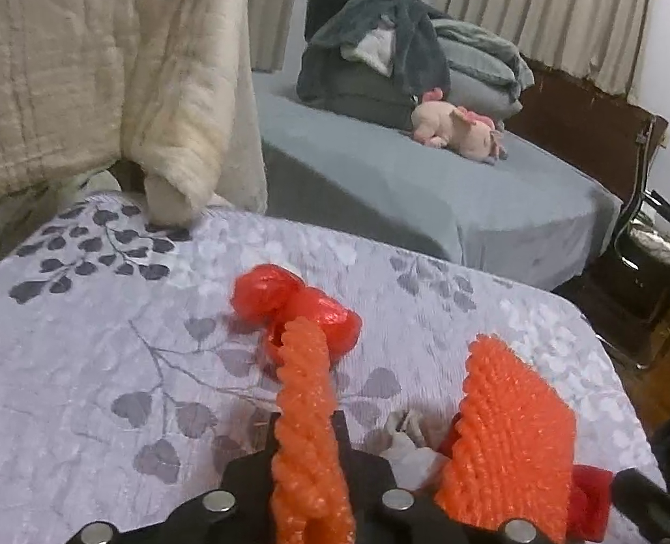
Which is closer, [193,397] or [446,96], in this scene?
[193,397]

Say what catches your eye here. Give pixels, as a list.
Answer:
- orange foam mesh sheet (309, 463)

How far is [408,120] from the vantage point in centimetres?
129.2

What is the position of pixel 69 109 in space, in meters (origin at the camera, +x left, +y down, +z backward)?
(0.245, -0.165, -0.295)

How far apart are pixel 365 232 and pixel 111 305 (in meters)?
0.515

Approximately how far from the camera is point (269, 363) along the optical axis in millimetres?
237

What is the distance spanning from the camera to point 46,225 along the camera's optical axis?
304mm

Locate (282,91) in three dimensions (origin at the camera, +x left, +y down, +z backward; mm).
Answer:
(195, -726, -1473)

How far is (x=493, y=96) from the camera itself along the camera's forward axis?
1.254 m

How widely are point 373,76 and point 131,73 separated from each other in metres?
1.105

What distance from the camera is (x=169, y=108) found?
32.5 cm

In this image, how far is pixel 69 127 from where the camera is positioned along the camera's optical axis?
1.003ft

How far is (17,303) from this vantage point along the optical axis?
215mm

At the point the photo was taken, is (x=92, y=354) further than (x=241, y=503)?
Yes

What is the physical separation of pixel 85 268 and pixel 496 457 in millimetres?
300

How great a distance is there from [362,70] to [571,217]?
84.7 cm

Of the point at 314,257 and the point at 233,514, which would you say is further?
the point at 314,257

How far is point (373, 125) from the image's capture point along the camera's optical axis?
48.38 inches
